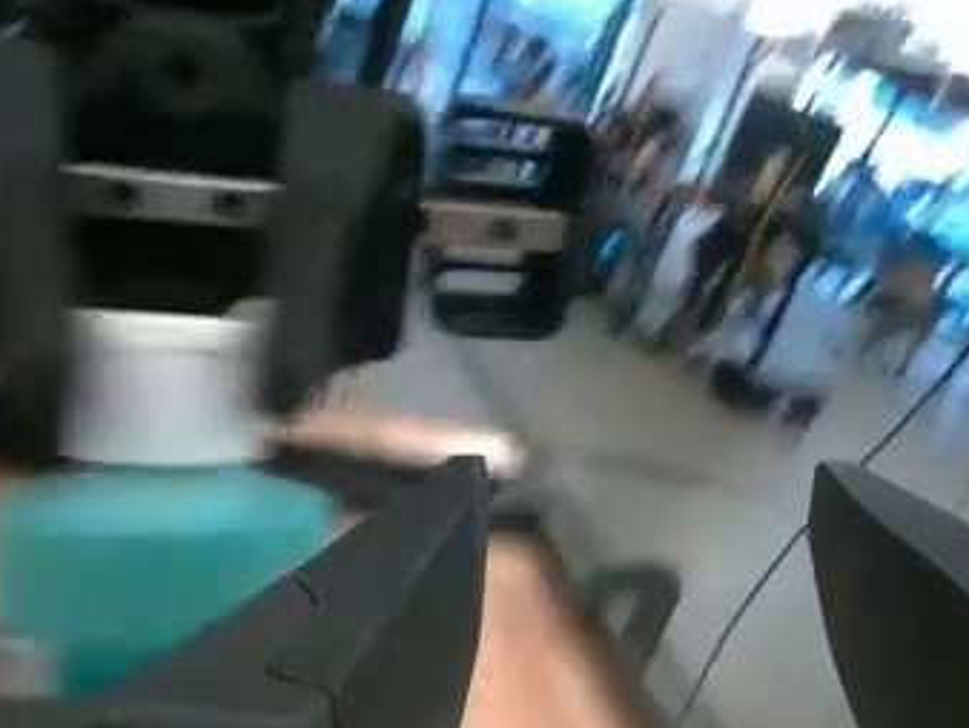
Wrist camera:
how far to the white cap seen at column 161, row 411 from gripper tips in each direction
It's 71 millimetres to the left, 8 millimetres up and 29 millimetres forward.
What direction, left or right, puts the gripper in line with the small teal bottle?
Left, no doubt.
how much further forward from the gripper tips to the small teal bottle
14 millimetres.
